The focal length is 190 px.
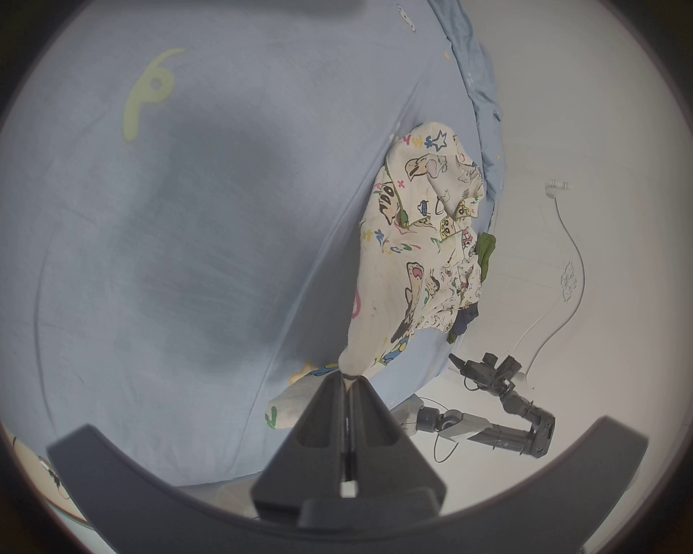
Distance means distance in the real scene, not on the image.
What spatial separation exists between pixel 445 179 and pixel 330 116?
0.173m

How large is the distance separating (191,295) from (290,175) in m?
0.088

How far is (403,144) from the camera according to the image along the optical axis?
148 mm

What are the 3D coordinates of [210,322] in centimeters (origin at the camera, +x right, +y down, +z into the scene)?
(-7.5, 2.5, 8.9)

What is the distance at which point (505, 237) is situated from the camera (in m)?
0.923

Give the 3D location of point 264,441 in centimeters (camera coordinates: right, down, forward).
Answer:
(-7.7, 15.4, 13.2)

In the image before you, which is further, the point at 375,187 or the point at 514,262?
the point at 514,262

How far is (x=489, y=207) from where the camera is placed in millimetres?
900

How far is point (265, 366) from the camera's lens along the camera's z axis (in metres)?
0.122

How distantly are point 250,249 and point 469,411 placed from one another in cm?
123.8

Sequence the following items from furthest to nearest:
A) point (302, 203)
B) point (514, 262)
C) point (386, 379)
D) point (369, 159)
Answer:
point (514, 262) → point (386, 379) → point (369, 159) → point (302, 203)

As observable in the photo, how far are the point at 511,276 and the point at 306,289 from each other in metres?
1.204

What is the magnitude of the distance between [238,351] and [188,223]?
0.081 metres

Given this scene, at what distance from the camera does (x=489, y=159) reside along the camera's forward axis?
544 mm

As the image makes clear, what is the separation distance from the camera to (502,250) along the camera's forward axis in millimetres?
917

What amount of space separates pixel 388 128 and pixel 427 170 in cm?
5.8

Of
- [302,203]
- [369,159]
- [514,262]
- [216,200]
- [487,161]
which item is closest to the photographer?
[216,200]

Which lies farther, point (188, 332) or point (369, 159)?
point (369, 159)

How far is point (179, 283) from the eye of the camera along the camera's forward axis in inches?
2.92

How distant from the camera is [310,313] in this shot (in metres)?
0.142

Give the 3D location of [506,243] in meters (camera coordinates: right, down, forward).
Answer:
(0.970, -0.206, 0.911)

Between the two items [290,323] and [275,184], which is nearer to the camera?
[275,184]

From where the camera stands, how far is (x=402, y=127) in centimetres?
16.3
